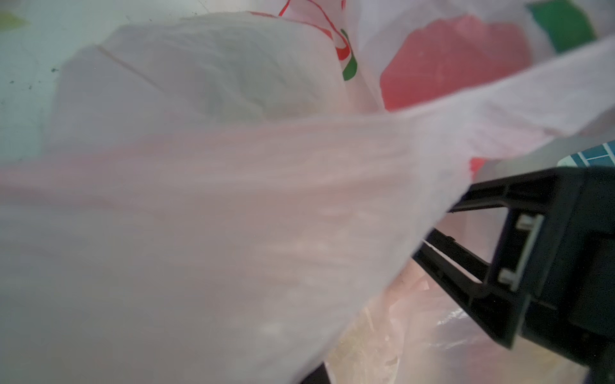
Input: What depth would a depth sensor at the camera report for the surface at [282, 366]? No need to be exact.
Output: ~7 centimetres
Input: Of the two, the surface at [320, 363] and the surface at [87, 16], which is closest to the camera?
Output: the surface at [320, 363]
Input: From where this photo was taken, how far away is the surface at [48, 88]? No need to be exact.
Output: ~11 centimetres
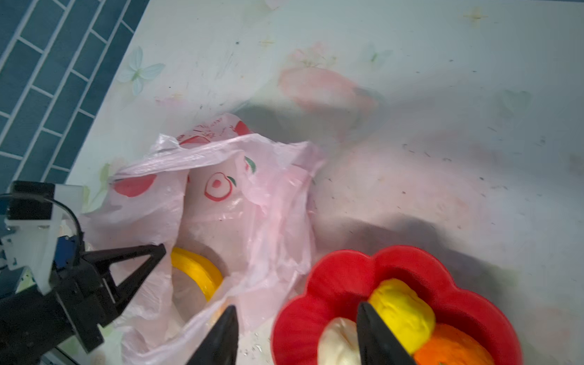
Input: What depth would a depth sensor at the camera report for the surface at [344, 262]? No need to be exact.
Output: ~28 centimetres
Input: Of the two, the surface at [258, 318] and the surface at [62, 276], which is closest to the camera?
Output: the surface at [62, 276]
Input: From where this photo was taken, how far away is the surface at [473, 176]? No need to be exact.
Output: ~30 centimetres
